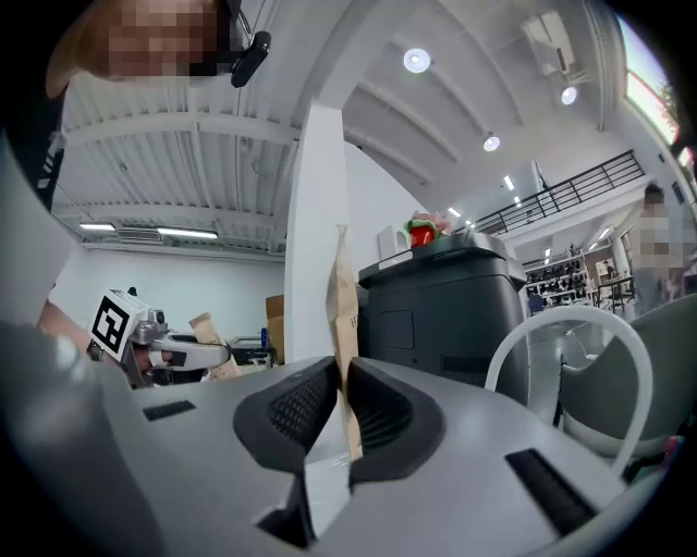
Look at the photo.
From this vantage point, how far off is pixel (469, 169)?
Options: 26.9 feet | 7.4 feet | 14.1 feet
14.1 feet
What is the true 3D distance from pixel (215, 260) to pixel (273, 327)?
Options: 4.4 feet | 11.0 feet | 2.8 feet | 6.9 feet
11.0 feet
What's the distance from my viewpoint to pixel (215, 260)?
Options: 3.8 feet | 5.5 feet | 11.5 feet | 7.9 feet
11.5 feet
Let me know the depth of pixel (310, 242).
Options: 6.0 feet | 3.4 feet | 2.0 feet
2.0 feet
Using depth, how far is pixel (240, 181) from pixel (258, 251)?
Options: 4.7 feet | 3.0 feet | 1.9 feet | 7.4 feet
7.4 feet
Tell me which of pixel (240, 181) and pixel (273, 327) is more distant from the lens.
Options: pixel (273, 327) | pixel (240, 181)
pixel (240, 181)
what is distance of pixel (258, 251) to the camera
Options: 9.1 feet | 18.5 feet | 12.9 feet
12.9 feet
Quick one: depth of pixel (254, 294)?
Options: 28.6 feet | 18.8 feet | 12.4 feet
12.4 feet
